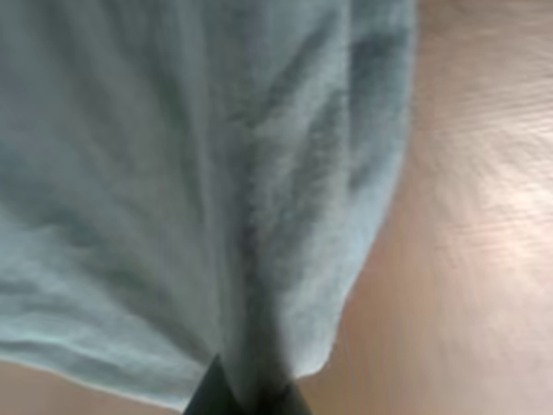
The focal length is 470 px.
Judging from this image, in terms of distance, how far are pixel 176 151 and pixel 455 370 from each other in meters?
0.121

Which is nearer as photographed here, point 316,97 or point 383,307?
point 316,97

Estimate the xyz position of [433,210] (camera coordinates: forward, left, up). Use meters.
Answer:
(0.125, -0.041, -0.001)

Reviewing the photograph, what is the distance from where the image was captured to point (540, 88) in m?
0.105

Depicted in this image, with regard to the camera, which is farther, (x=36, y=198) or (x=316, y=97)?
(x=36, y=198)

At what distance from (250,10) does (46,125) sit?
60 mm

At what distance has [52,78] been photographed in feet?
0.356

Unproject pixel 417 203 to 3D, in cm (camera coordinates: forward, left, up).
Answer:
(12.4, -3.6, 0.1)

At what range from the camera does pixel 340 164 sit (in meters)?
0.117

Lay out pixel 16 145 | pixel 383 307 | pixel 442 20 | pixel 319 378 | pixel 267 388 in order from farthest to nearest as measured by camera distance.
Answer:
pixel 319 378, pixel 383 307, pixel 16 145, pixel 442 20, pixel 267 388

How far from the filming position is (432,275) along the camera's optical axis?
13.9 cm

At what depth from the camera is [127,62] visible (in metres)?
0.105

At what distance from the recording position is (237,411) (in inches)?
2.76

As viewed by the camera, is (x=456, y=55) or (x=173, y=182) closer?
(x=456, y=55)

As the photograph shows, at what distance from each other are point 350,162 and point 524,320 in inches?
3.16

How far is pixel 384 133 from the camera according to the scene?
0.369 feet

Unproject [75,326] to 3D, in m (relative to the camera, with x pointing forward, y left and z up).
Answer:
(0.162, 0.072, -0.042)

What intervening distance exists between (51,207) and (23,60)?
0.143 feet

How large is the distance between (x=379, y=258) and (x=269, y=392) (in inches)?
2.80

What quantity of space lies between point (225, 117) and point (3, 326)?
0.124m

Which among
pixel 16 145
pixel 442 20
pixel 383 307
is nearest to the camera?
pixel 442 20

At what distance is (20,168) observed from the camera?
125 mm

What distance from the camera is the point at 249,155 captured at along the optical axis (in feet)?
0.371
